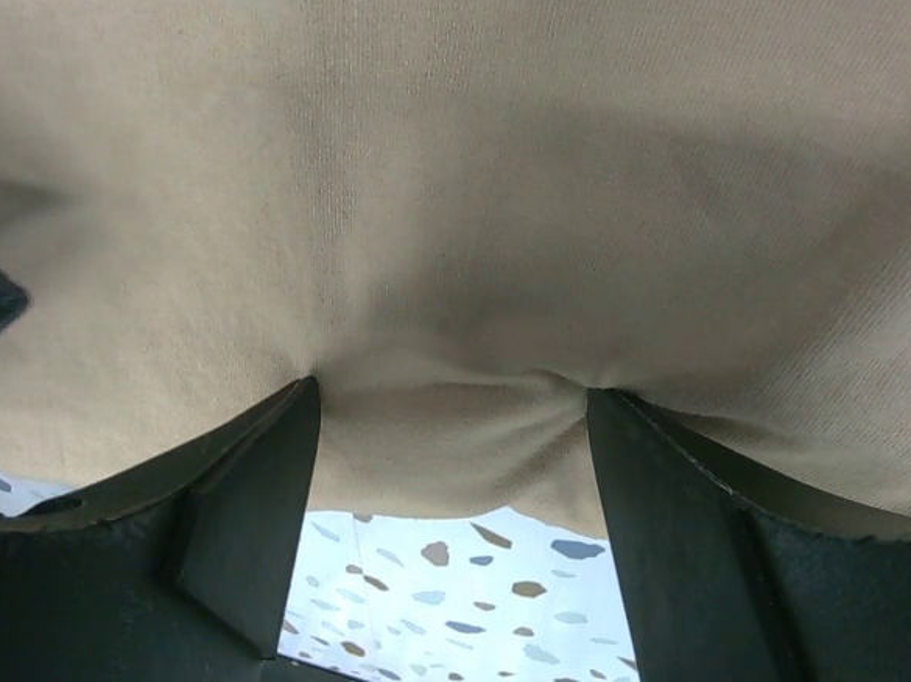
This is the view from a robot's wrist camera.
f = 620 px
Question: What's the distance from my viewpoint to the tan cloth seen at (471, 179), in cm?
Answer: around 11.2 cm

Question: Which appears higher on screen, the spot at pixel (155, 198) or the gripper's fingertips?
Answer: the spot at pixel (155, 198)

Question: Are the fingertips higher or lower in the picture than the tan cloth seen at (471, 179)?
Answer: lower

